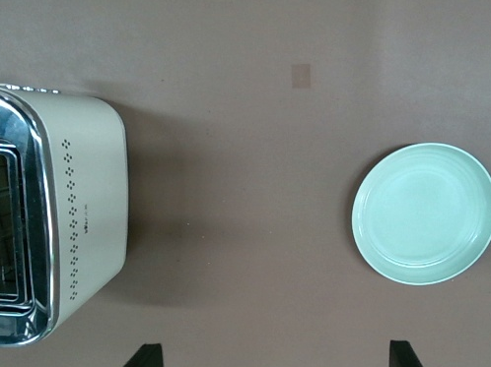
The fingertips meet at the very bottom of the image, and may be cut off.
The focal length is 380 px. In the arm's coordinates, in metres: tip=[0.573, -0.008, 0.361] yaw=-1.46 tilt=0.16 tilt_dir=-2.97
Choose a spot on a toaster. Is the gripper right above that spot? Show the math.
Toaster: pixel (55, 146)
Where the gripper would land: (292, 186)
Gap right in the picture: about -0.209 m
Gap up in the picture: about 0.075 m
Picture right, in the arm's axes = (cos(yaw), sin(yaw)) = (cos(-1.46), sin(-1.46)) = (0.111, -0.994)
Picture up, in the arm's axes = (-sin(yaw), cos(yaw)) = (0.994, 0.111)
Move = gap right * picture right + gap up * picture up = -0.209 * (0.111, -0.994) + 0.075 * (0.994, 0.111) = (0.051, 0.216) m
Goal = tip + move = (0.573, -0.008) + (0.051, 0.216) = (0.624, 0.208) m
Distance to move = sqrt(0.051^2 + 0.216^2) = 0.222 m
Lined up (within 0.02 m)? 0.222 >= 0.02, so no
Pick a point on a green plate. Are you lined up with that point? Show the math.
Green plate: pixel (425, 208)
Where the gripper would land: (292, 186)
Gap right in the picture: about 0.183 m
Gap up in the picture: about -0.032 m
Picture right, in the arm's axes = (cos(yaw), sin(yaw)) = (cos(-1.46), sin(-1.46)) = (0.111, -0.994)
Picture up, in the arm's axes = (-sin(yaw), cos(yaw)) = (0.994, 0.111)
Move = gap right * picture right + gap up * picture up = 0.183 * (0.111, -0.994) + (-0.032) * (0.994, 0.111) = (-0.011, -0.185) m
Goal = tip + move = (0.573, -0.008) + (-0.011, -0.185) = (0.562, -0.193) m
Distance to move = sqrt((-0.011)^2 + (-0.185)^2) = 0.185 m
Lined up (within 0.02 m)? 0.185 >= 0.02, so no
